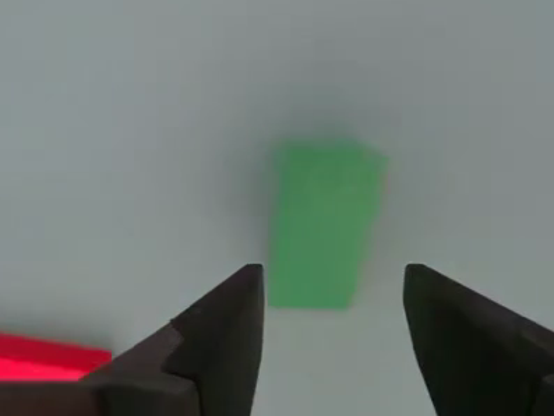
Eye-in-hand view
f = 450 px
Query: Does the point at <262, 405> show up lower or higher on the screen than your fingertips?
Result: lower
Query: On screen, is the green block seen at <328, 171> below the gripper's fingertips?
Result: no
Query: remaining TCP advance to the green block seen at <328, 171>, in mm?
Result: 49
